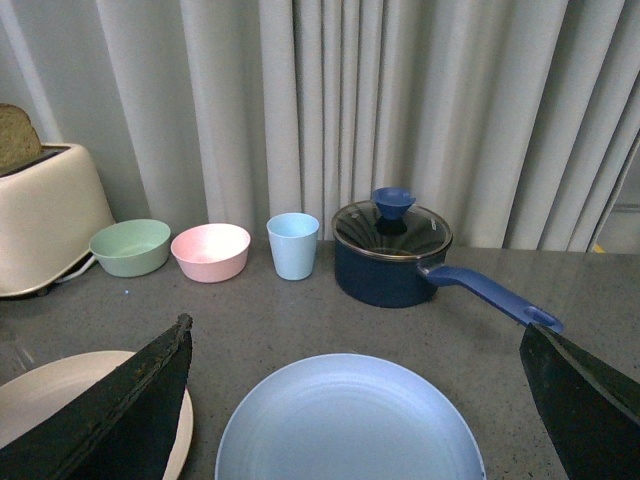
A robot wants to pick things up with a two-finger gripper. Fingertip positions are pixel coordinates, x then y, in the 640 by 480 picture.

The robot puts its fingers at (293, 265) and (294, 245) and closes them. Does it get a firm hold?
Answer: Yes

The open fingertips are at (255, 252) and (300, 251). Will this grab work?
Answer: No

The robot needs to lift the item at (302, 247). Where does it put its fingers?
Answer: [[262, 251], [322, 251]]

